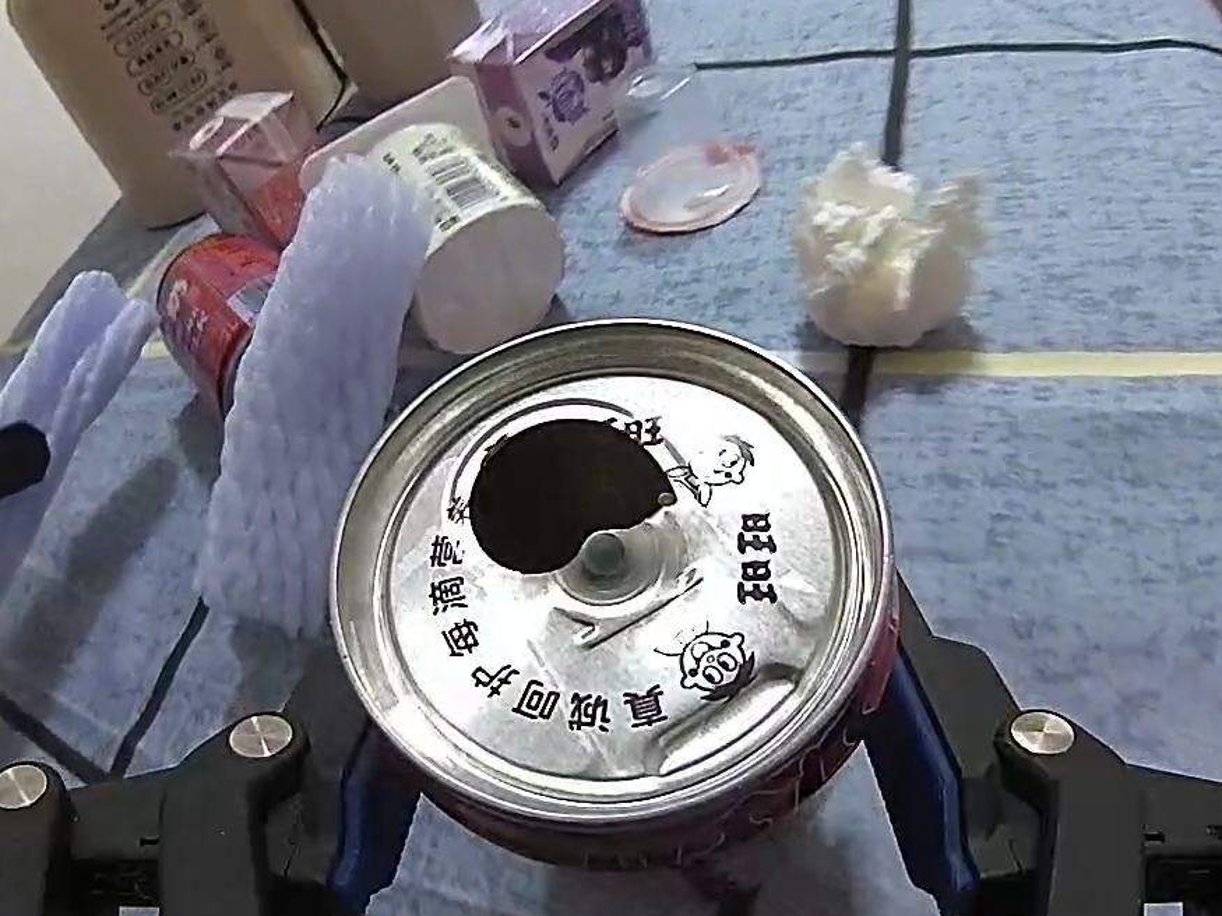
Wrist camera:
Operator: Mirror this picture across its vertical midline: is the tissue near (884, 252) now right or left of centre?
Robot: left
Operator: If the photo were mistakenly rotated 180 degrees and then flipped top-to-bottom, which side of centre would the tissue be on, right or left?
Robot: left
